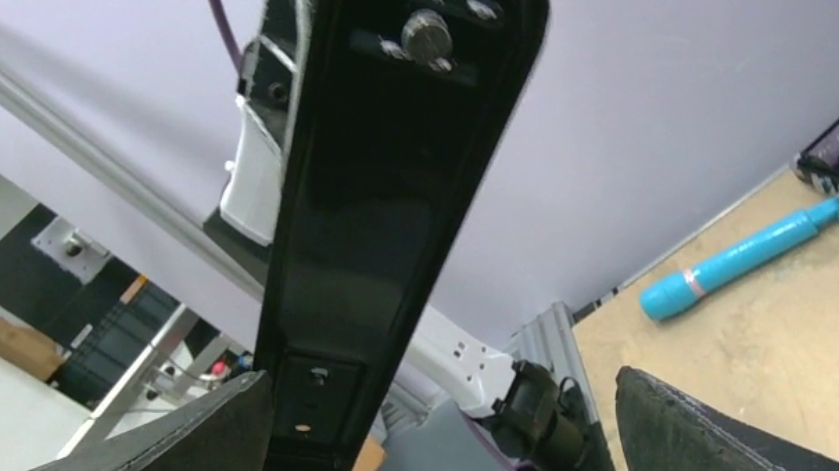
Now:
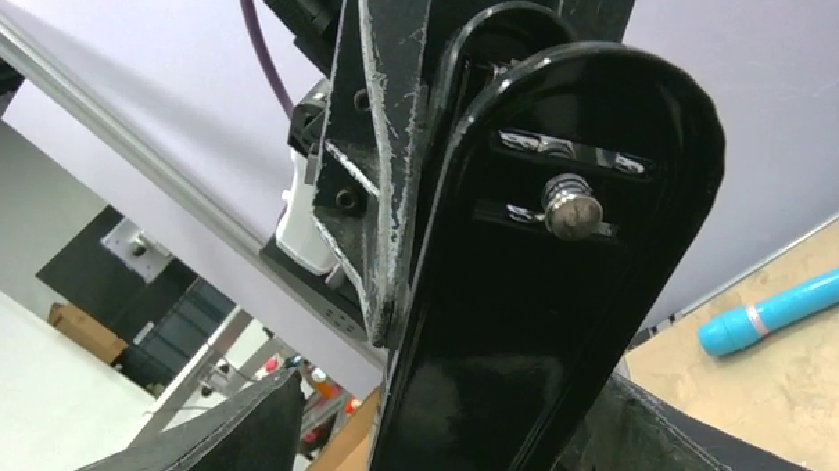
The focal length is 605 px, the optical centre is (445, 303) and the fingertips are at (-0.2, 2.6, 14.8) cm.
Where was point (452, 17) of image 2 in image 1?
out of view
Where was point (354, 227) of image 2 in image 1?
[282, 116]
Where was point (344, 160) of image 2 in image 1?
[273, 47]
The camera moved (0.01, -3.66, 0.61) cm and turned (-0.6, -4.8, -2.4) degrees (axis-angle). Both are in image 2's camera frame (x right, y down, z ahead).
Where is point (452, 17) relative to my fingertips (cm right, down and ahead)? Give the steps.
Same point in image 1: out of view, so can't triangulate
Depth by eye ≈ 15.2 cm
Right of the camera = (x − centre x) × depth / focal length = (452 − 445) × 15.2 / 605 = 0.2 cm
Down from the camera = (y − centre y) × depth / focal length = (17 − 303) × 15.2 / 605 = -7.2 cm
Offset = (right, down, depth) − fingertips = (0.2, -7.2, 15.2) − (-0.2, 2.6, 14.8) = (0.4, -9.8, 0.4) cm
If I closed now, would that point be between the fingertips? no
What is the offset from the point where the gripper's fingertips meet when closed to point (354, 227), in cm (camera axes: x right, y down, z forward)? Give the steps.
Same point in image 1: (282, 116)
Lens distortion: small
Corrected for the turn = (282, 116) rotated by (0.6, 4.8, 2.4) degrees = (343, 107)
Disparity in y = 107 − 227 = -120 px
Pixels from centre = 107 − 303 = -196 px
Depth = (focal length × move down − pixels from centre × move ahead) / disparity = (605 × (-3.66) − (-196) × 0.61) / (-120) = (-2214.3 − (-119.56)) / (-120) = -2094.74 / (-120) = 17.5 cm
Right of the camera = (x − centre x) × depth / focal length = (354 − 445) × 17.5 / 605 = -2.6 cm
Down from the camera = (y − centre y) × depth / focal length = (227 − 303) × 17.5 / 605 = -2.2 cm
Offset = (right, down, depth) − fingertips = (-2.6, -2.2, 17.5) − (-0.2, 2.6, 14.8) = (-2.4, -4.8, 2.7) cm
If I closed now, would that point be between the fingertips? no
